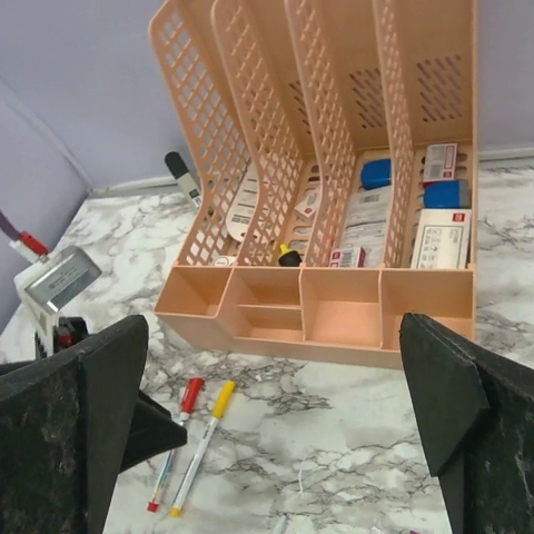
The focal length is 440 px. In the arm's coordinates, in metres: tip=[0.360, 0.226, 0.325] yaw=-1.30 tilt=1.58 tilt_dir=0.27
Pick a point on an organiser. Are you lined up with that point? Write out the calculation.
Organiser: pixel (398, 97)
Going straight down, the gripper lands at: (402, 506)
Error right in the image ≈ 0.084 m
Error up in the image ≈ 0.368 m
Image right, in the arm's axes = (cos(yaw), sin(yaw)) = (cos(-1.30), sin(-1.30)) = (0.267, -0.964)
Image up, in the arm's axes = (-sin(yaw), cos(yaw)) = (0.964, 0.267)
Move = error right × image right + error up × image up = 0.084 × (0.267, -0.964) + 0.368 × (0.964, 0.267) = (0.377, 0.017) m
New position = tip + move = (0.360, 0.226) + (0.377, 0.017) = (0.737, 0.243) m
Distance to move = √(0.377² + 0.017²) = 0.377 m
Lined up (within 0.02 m)? 0.377 ≥ 0.02, so no
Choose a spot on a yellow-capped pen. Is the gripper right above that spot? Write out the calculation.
Yellow-capped pen: pixel (228, 388)
Going straight down, the gripper lands at: (402, 506)
Error right in the image ≈ -0.166 m
Error up in the image ≈ 0.129 m
Image right, in the arm's axes = (cos(yaw), sin(yaw)) = (cos(-1.30), sin(-1.30)) = (0.267, -0.964)
Image up, in the arm's axes = (-sin(yaw), cos(yaw)) = (0.964, 0.267)
Move = error right × image right + error up × image up = -0.166 × (0.267, -0.964) + 0.129 × (0.964, 0.267) = (0.080, 0.194) m
New position = tip + move = (0.360, 0.226) + (0.080, 0.194) = (0.440, 0.420) m
Distance to move = √(0.080² + 0.194²) = 0.210 m
Lined up (within 0.02 m)? 0.210 ≥ 0.02, so no
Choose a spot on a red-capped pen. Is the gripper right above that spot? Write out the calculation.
Red-capped pen: pixel (196, 383)
Going straight down, the gripper lands at: (402, 506)
Error right in the image ≈ -0.207 m
Error up in the image ≈ 0.141 m
Image right, in the arm's axes = (cos(yaw), sin(yaw)) = (cos(-1.30), sin(-1.30)) = (0.267, -0.964)
Image up, in the arm's axes = (-sin(yaw), cos(yaw)) = (0.964, 0.267)
Move = error right × image right + error up × image up = -0.207 × (0.267, -0.964) + 0.141 × (0.964, 0.267) = (0.081, 0.237) m
New position = tip + move = (0.360, 0.226) + (0.081, 0.237) = (0.441, 0.463) m
Distance to move = √(0.081² + 0.237²) = 0.250 m
Lined up (within 0.02 m)? 0.250 ≥ 0.02, so no
